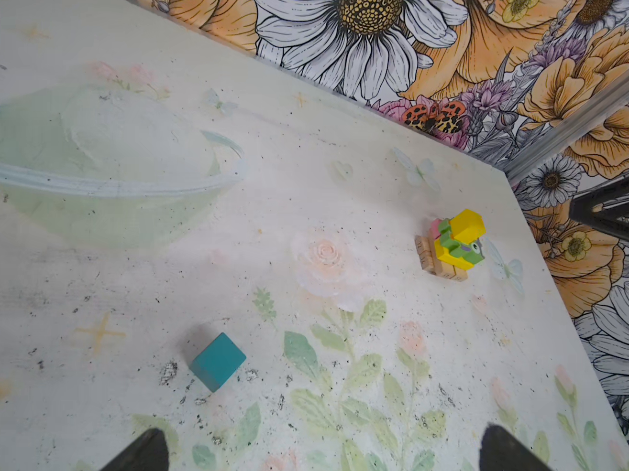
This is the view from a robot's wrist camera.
Operator: A crop window starts centred on the image; to move it farther from the yellow block at [467, 224], should it slide left or right?
Robot: left
Operator: To come at the teal block at [218, 361] from its side facing the gripper, should you approach it from its right or left, in the camera's view?
Robot: right
Operator: Cutting a taut straight cable from the camera to each object, which object, the teal block at [218, 361] or the yellow block at [467, 224], gets the shorter cable?
Robot: the teal block
Operator: Suppose the yellow block at [467, 224] gets towed away from the teal block at [218, 361]. Which side of the yellow block at [467, 224] is at the front, right or left?
Robot: right
Operator: In a depth map from this camera where larger values mean farther, would the teal block at [218, 361] have a larger value than the yellow block at [467, 224]?
Robot: no
